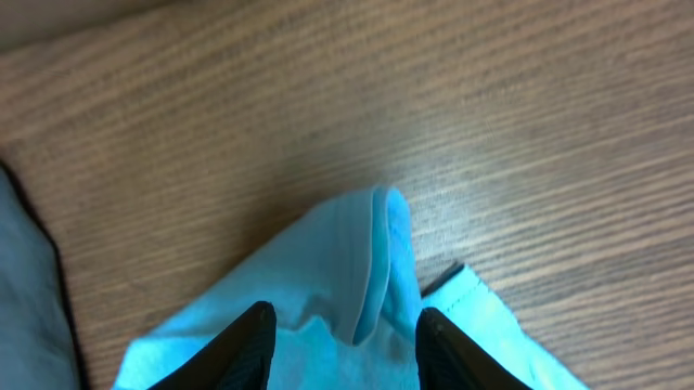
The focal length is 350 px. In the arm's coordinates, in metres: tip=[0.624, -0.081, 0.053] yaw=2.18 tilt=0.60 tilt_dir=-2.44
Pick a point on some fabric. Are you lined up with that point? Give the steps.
Fabric: pixel (331, 271)
Going straight down, the gripper lands at: (351, 300)
Error right in the image ≈ -0.008 m
Error up in the image ≈ 0.011 m
Image right, in the arm's axes = (cos(yaw), sin(yaw)) = (cos(2.18), sin(2.18)) = (-0.572, 0.820)
Image up, in the arm's axes = (-sin(yaw), cos(yaw)) = (-0.820, -0.572)
Move = error right × image right + error up × image up = -0.008 × (-0.572, 0.820) + 0.011 × (-0.820, -0.572) = (-0.004, -0.013) m
Target = tip + move = (0.624, -0.081) + (-0.004, -0.013) = (0.620, -0.094) m
Length of the move = √((-0.004)² + (-0.013)²) = 0.014 m
Lined up (within 0.02 m)? 0.014 < 0.02, so yes
